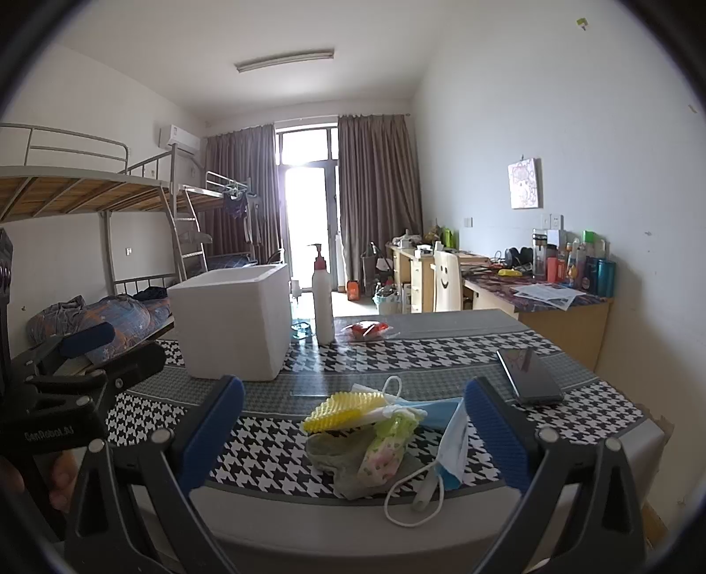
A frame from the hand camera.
**I'd like the distance from the camera to the red packet near (366, 330).**
I'd estimate 0.536 m.

**From where the camera sits, does the white pump bottle near (322, 300) lie nearer than the olive cloth near (340, 455)? (Y/N)**
N

**How much farther from the camera is the dark phone near (530, 375) than the small floral pouch near (383, 455)?**
It's 0.141 m farther away.

